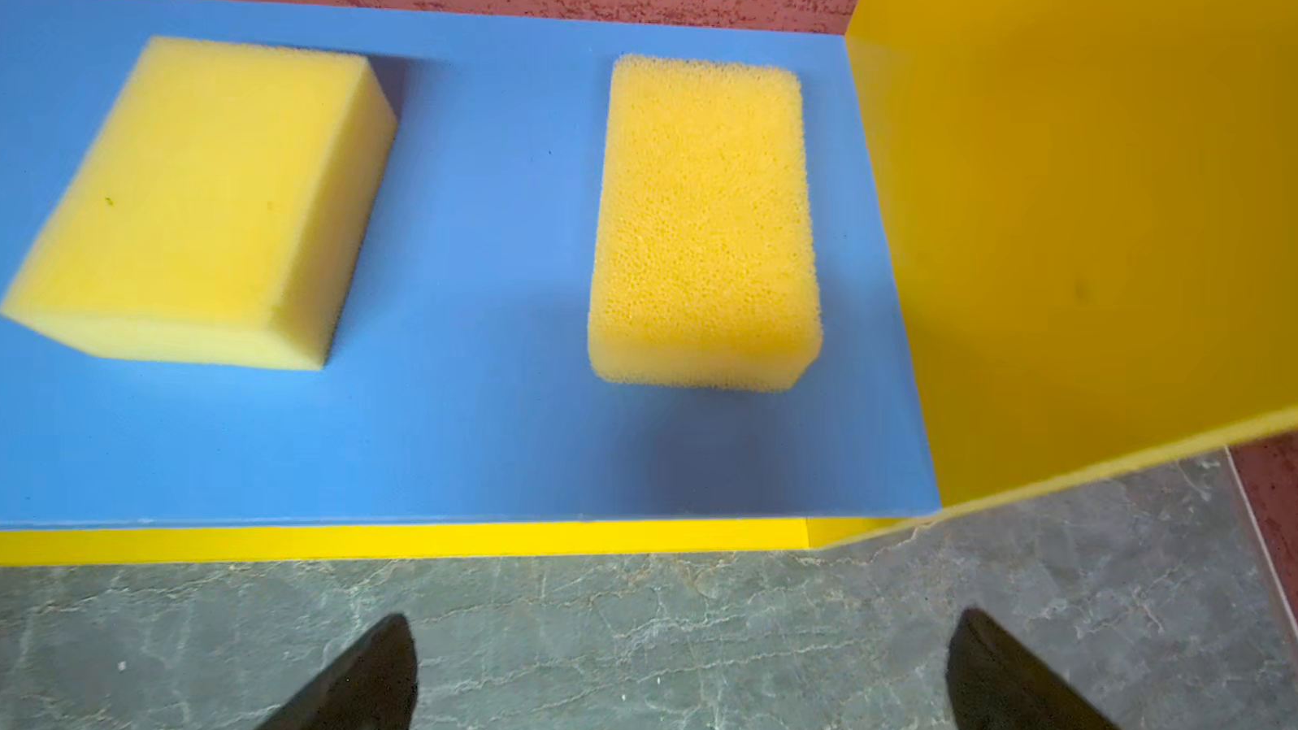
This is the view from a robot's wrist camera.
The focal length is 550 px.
Q: Whats the length of the yellow sponge located at 702,280
Measure in m.
A: Around 0.111 meters.
Q: What's the depth of the yellow sponge located at 702,280 in this frame in m?
A: Around 0.165 meters.
Q: the yellow sponge located at 702,280 how wide
Measure in m.
A: Around 0.068 meters.
